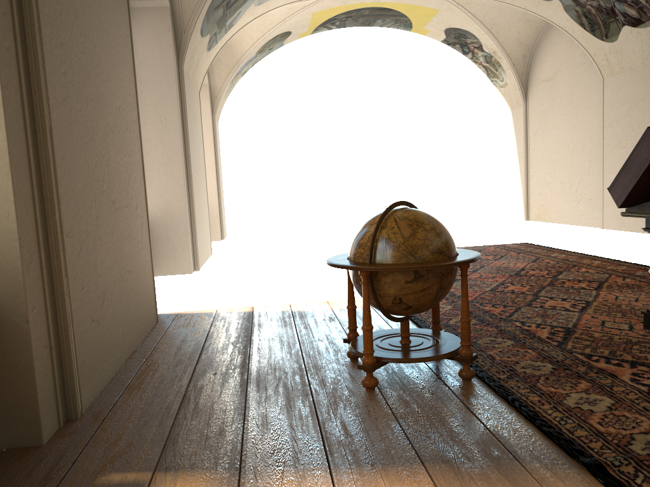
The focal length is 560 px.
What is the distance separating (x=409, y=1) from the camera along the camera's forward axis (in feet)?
59.5

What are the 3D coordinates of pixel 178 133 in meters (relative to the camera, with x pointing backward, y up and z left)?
(-11.15, 2.41, 2.91)

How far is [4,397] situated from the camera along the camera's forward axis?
364 cm

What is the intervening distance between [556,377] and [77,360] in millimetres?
3625

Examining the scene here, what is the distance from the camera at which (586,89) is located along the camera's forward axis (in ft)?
54.4

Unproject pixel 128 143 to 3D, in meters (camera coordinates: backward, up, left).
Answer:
(-6.29, 1.24, 2.20)

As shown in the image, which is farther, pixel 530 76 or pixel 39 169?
pixel 530 76

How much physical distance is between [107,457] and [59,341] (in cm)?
101

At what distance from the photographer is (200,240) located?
41.5ft

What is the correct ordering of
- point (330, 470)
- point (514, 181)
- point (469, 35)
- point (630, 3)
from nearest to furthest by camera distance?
point (330, 470) → point (630, 3) → point (469, 35) → point (514, 181)

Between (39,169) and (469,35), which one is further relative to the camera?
(469,35)

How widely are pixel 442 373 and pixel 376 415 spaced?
1.01 meters

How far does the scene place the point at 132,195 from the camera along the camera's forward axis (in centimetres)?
634

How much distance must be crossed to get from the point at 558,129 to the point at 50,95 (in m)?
17.5

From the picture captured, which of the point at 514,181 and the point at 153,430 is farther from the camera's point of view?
the point at 514,181

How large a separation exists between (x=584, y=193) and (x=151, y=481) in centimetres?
1678

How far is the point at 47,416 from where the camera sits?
380 cm

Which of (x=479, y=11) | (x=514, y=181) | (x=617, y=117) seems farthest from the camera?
(x=514, y=181)

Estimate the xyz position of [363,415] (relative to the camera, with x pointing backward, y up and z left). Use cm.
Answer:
(-391, -112, -27)

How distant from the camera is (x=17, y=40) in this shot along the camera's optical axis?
3.68m

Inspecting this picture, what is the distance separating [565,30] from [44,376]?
16476 millimetres

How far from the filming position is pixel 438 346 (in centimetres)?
462

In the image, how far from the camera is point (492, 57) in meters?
20.1
